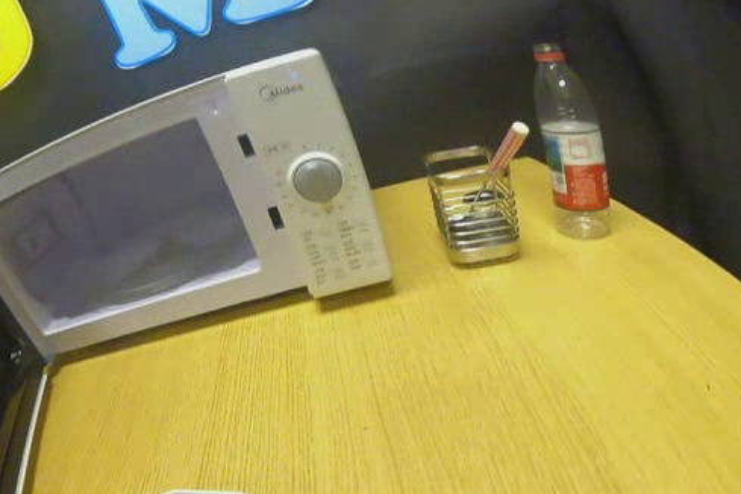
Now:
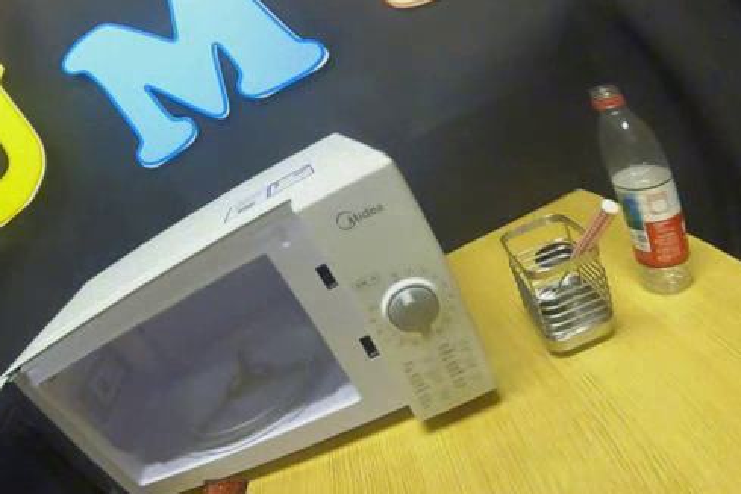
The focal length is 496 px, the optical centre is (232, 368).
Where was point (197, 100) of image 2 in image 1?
[183, 17]
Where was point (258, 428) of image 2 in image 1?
[163, 289]
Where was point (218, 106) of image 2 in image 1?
[201, 25]
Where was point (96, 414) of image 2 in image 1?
[19, 262]
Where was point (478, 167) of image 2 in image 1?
[430, 111]
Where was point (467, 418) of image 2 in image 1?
[360, 305]
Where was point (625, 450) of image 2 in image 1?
[499, 341]
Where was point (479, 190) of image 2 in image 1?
[426, 129]
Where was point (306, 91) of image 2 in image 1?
[285, 24]
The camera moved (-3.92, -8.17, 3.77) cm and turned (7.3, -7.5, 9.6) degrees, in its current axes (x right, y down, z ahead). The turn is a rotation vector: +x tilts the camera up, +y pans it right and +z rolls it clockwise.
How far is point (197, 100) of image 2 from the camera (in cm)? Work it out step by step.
Same point in image 1: (183, 17)
Lens distortion: too large to triangulate
Depth by eye ≈ 64.3 cm
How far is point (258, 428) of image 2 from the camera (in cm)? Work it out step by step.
Same point in image 1: (163, 289)
Lens distortion: too large to triangulate
Depth by eye ≈ 47.3 cm
